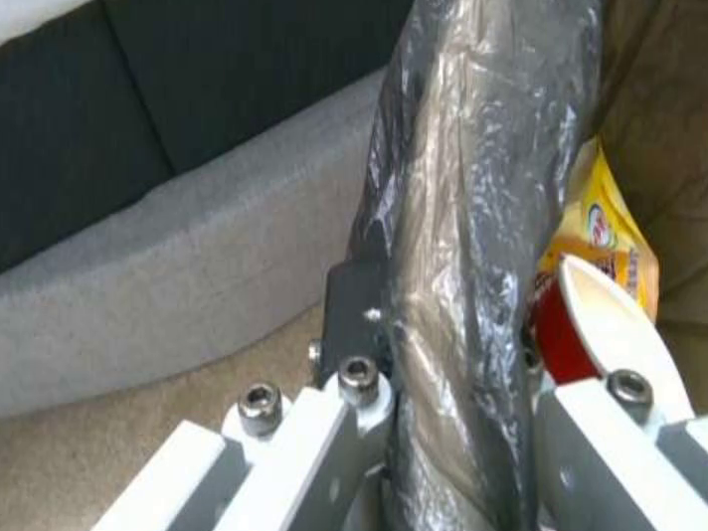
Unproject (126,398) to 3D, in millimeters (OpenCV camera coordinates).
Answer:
(-222, 97, 472)

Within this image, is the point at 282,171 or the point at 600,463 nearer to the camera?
the point at 600,463

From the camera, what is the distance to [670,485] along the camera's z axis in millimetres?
69

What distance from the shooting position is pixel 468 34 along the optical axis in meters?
0.105

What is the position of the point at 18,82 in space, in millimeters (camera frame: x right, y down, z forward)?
(-184, -76, 260)

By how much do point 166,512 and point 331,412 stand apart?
1.15 inches

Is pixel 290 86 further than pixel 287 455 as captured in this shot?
Yes

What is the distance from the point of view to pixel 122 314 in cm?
37.6

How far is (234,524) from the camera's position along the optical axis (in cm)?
7.0

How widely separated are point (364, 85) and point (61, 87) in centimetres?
20.7

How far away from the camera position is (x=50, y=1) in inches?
9.60

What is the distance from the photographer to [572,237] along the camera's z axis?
0.234 m

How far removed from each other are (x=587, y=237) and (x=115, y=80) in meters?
0.270

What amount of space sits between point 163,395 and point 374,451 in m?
0.428

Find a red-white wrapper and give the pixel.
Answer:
(603, 331)

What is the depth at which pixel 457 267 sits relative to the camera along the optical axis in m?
0.095

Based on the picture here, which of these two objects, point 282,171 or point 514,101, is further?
point 282,171

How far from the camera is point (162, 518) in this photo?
72 mm

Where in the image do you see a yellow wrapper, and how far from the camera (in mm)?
(608, 236), 241 mm
